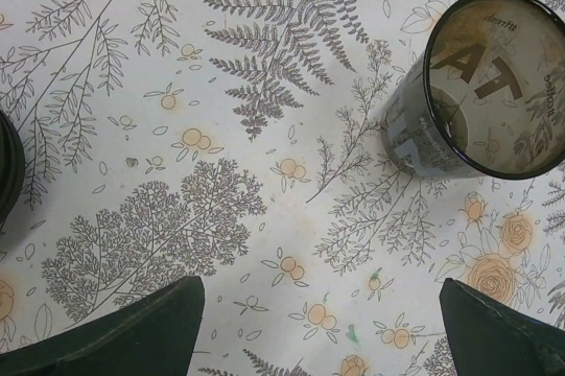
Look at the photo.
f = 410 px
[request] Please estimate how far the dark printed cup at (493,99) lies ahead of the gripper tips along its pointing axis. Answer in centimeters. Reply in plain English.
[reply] Looking down the gripper's axis, the fingertips are behind the dark printed cup at (493,99) by 14.6 centimeters.
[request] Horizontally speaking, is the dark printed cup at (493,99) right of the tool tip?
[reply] yes
